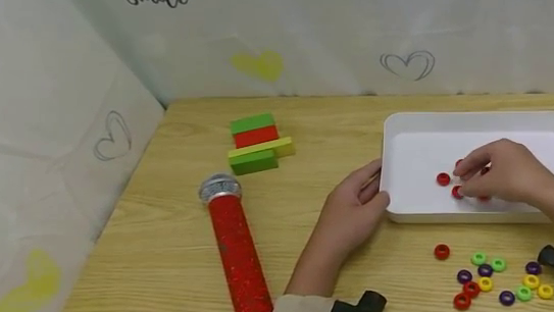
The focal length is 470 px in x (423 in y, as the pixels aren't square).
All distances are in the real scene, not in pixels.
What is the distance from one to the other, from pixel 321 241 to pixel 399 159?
0.196 meters

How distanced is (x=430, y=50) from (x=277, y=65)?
0.771 ft

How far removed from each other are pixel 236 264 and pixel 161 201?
0.628 ft

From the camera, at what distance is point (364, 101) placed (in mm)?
765

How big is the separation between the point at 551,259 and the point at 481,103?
317mm

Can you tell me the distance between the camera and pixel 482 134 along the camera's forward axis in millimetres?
614

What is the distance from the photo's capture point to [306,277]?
1.659 ft

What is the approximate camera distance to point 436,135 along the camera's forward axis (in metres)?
0.629

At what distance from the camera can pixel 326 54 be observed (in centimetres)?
70.1

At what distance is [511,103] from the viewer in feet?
2.229

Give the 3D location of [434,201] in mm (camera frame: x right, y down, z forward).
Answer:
(200, 66, 588)

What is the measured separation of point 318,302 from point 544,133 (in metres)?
0.389

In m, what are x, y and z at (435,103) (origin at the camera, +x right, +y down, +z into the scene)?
(0.249, -0.094, 0.723)

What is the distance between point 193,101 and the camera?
0.835 metres

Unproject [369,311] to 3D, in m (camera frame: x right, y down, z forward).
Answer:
(0.096, 0.183, 0.497)

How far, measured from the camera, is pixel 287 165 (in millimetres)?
700

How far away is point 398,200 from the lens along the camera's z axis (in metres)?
0.607
